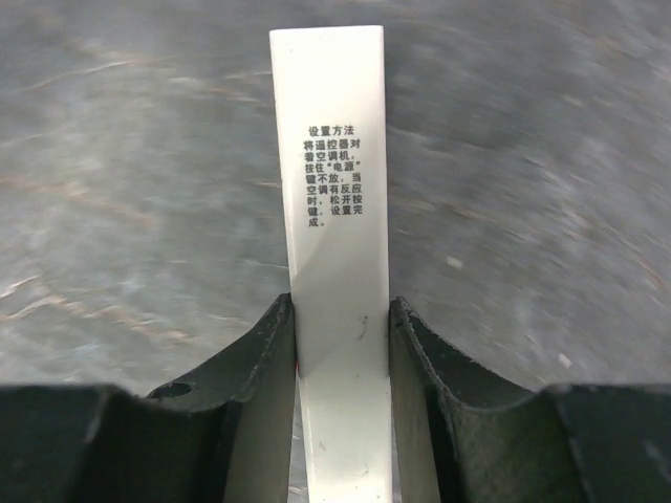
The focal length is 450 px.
the remote control located at (332, 177) distance from viewpoint = 13 centimeters
the spot at pixel (606, 379) distance from viewpoint = 20 centimeters
camera-to-spot at pixel (372, 304) distance = 14 centimeters
the spot at pixel (513, 256) camera range = 18 centimeters
camera depth of the spot at pixel (236, 211) = 16 centimeters
camera depth of the spot at pixel (42, 152) = 15 centimeters
camera range to the spot at pixel (272, 156) = 16 centimeters
